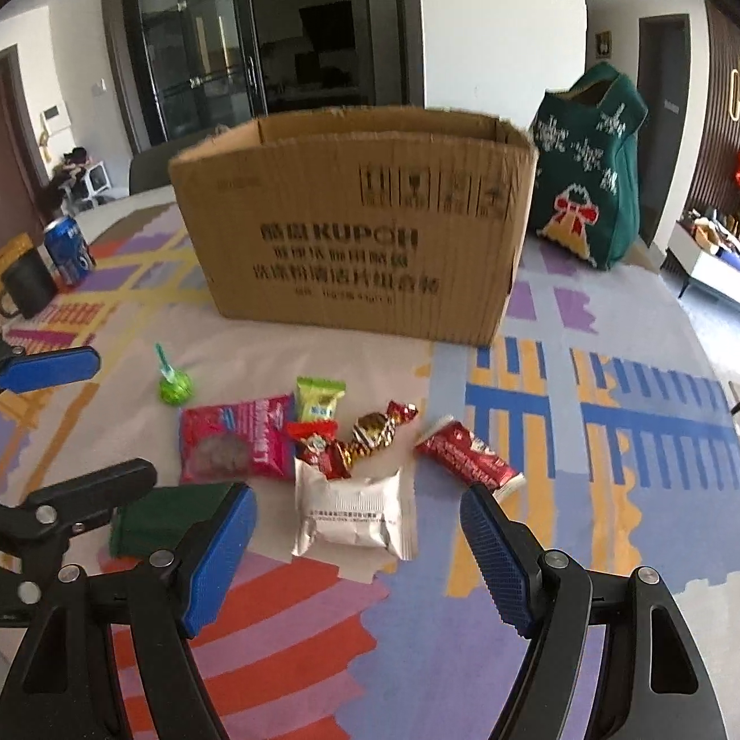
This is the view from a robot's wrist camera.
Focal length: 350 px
In the comparison between the blue soda can at pixel (76, 268) and the small green packet at pixel (317, 394), the closer to the camera is the small green packet.
The distance between the lens and the green candy at pixel (175, 389) is 216 mm.
Width-wise, the small green packet at pixel (317, 394) comes in at 25 mm.
The range from the camera to the pink packet at pixel (241, 440) is 191 mm.
